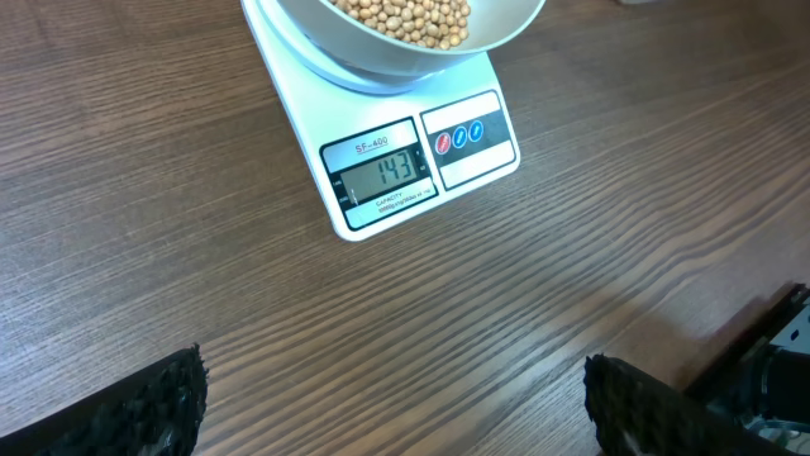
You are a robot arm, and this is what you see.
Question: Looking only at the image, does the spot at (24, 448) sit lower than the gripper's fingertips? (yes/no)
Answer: yes

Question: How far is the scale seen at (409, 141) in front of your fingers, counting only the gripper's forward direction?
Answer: about 19.5cm

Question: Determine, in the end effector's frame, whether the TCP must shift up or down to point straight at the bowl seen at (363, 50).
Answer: up

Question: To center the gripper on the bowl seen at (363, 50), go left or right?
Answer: left

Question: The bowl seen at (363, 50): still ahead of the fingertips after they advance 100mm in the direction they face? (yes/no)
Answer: yes

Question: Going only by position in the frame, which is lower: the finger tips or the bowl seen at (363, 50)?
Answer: the finger tips

